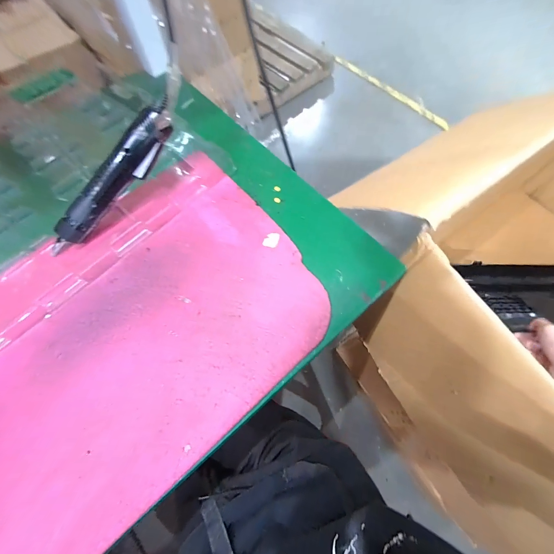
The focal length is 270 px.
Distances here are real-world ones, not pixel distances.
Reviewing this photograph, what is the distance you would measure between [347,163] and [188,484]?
4.870 feet

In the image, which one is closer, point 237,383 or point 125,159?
point 237,383

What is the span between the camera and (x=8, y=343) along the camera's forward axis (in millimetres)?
317

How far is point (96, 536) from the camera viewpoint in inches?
9.79

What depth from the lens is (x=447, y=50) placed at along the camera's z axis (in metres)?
1.881

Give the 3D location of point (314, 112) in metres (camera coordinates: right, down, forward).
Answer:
(0.208, -0.903, 1.492)

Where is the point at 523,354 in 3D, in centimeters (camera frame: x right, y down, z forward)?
(24.4, 7.6, 26.8)

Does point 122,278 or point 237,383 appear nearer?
point 237,383

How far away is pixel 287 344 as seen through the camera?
1.019 ft

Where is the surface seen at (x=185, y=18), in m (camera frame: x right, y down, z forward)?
(-0.291, -0.825, 0.867)

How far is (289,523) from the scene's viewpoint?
363mm

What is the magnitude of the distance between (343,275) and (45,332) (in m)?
0.366

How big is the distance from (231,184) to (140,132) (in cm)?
12.6

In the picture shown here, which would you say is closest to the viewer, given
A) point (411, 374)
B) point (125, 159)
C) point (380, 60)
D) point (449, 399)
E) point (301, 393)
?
point (125, 159)

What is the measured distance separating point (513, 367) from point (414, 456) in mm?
556

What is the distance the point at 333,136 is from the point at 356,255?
1.371 metres

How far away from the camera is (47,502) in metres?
0.260

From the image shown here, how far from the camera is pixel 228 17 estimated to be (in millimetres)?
1082

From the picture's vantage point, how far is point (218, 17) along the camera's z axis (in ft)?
3.465

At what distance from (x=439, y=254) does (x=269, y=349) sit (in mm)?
223

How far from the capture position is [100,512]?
255 millimetres

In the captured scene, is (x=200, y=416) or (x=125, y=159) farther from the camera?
(x=125, y=159)

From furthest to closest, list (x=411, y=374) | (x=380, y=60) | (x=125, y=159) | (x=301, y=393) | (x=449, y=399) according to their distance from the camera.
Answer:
(x=380, y=60)
(x=301, y=393)
(x=411, y=374)
(x=449, y=399)
(x=125, y=159)
